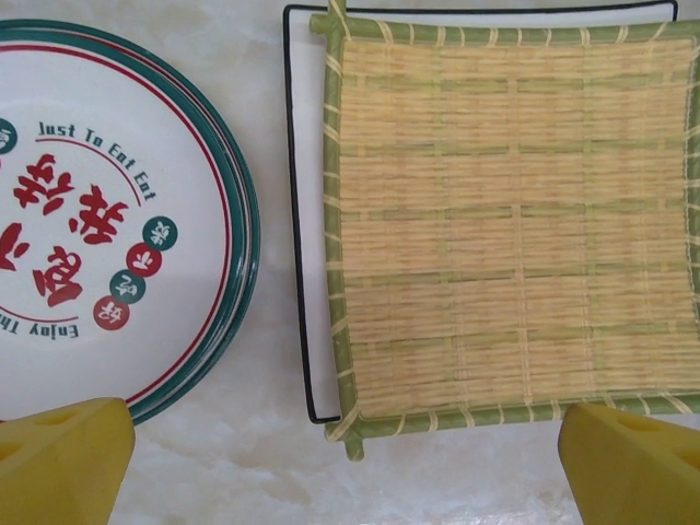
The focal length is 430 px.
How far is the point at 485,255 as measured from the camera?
0.23 meters

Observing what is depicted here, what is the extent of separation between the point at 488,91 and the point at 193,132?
0.15m

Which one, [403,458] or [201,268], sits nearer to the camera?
[201,268]

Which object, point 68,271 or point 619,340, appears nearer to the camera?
point 68,271

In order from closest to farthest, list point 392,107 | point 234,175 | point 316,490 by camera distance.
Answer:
1. point 234,175
2. point 392,107
3. point 316,490

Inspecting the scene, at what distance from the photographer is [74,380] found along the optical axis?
0.654ft

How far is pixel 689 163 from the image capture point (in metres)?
0.24

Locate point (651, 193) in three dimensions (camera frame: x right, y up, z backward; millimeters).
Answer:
(172, 41, -238)

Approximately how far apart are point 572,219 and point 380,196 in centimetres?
10.8

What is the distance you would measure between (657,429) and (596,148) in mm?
203

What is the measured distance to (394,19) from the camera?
21.9 centimetres

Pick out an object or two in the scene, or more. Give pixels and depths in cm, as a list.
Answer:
- white square plate (306, 273): 22.2 cm

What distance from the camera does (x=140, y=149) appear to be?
0.656ft

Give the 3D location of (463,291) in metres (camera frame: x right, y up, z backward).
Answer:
(0.064, -0.014, -0.231)

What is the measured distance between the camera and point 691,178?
23.7 centimetres

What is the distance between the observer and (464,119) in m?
0.23

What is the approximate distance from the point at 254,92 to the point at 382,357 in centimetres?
15.9

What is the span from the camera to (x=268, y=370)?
0.787ft
